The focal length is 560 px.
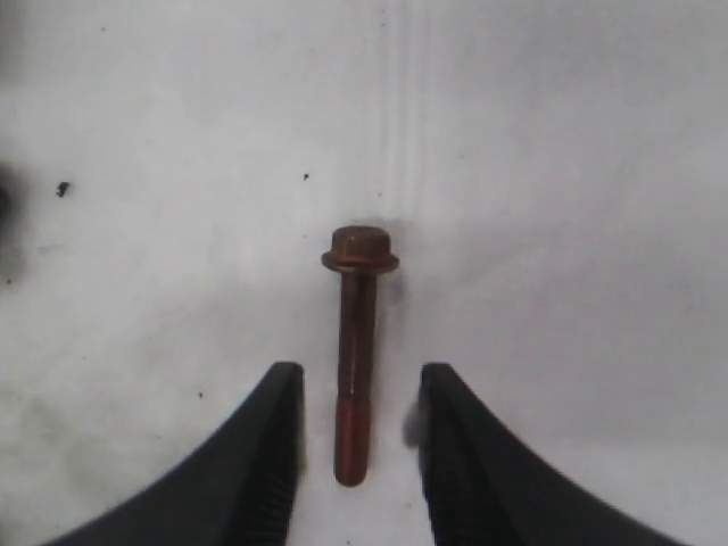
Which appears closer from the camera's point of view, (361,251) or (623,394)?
(361,251)

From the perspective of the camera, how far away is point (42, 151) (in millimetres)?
143

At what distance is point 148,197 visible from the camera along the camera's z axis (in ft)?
0.48

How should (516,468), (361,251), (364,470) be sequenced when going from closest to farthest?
1. (516,468)
2. (361,251)
3. (364,470)

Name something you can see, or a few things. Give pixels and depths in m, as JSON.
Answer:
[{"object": "bolt", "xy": [355, 354], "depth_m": 0.146}]

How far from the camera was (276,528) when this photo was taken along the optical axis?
3.61 inches

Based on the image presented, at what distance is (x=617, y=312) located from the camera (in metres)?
0.16

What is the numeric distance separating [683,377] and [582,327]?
3.4cm

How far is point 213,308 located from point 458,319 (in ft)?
0.22

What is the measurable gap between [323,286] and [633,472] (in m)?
0.11

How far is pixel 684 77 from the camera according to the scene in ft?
0.49

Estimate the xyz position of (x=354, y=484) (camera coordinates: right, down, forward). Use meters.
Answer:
(-0.004, 0.065, 0.156)

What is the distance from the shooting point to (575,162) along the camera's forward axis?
5.91 inches

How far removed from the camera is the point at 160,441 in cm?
15.6

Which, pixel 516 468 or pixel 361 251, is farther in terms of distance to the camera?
pixel 361 251

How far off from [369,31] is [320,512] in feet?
0.44

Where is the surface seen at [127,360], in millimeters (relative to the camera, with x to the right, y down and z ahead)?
(-65, 30, 152)

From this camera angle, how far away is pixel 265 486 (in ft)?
0.26
